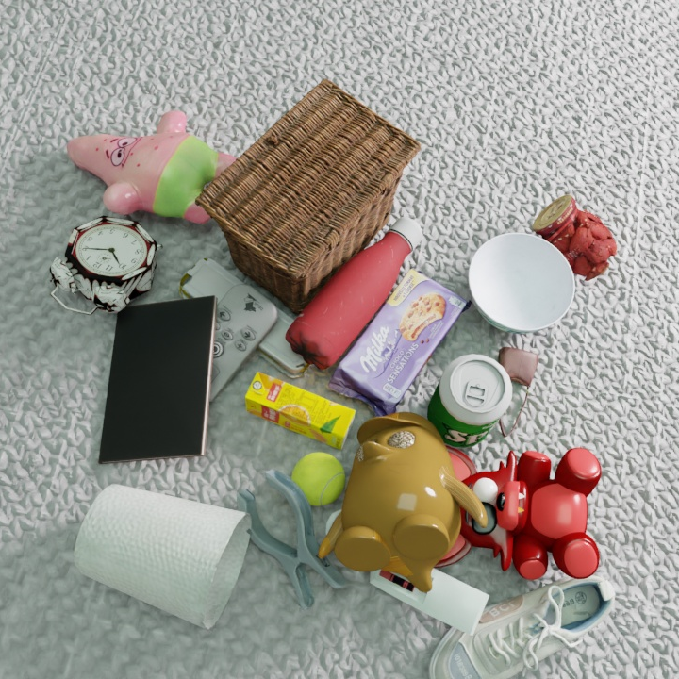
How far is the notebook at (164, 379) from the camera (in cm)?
108.6
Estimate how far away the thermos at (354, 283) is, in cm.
112.7
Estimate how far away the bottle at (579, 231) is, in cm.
121.0
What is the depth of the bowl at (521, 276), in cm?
118.0
